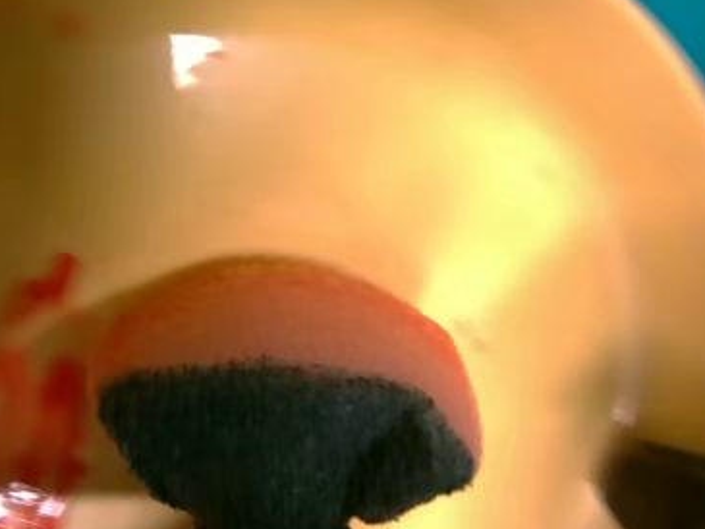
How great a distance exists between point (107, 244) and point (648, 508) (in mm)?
111

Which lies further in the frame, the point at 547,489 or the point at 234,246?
the point at 547,489

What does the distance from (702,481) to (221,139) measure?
10.3cm

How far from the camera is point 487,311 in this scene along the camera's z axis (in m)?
0.11

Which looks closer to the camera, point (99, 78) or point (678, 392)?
point (99, 78)

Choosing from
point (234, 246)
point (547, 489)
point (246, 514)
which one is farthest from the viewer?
point (547, 489)

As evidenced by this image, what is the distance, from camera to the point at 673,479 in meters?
0.12

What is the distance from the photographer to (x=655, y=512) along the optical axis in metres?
0.12

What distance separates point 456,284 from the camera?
0.350 ft

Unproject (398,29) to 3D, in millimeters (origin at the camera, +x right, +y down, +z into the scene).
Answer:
(6, -32, 88)

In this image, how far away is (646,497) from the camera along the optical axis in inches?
4.96

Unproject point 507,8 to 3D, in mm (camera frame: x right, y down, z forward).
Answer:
(21, -35, 92)

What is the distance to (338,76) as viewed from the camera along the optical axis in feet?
0.29

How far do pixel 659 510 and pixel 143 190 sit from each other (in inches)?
4.34

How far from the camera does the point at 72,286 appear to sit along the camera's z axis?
81 mm

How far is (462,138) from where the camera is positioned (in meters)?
0.10

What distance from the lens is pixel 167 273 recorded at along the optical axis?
0.284 ft

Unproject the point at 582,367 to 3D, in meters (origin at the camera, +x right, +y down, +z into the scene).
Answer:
(0.043, 0.020, 0.125)

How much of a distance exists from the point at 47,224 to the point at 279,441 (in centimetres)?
4.1

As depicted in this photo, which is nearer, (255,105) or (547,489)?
(255,105)

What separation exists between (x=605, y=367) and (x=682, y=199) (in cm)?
3.4

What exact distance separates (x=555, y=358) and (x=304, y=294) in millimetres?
54

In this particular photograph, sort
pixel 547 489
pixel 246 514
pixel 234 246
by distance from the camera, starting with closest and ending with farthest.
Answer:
pixel 246 514 → pixel 234 246 → pixel 547 489
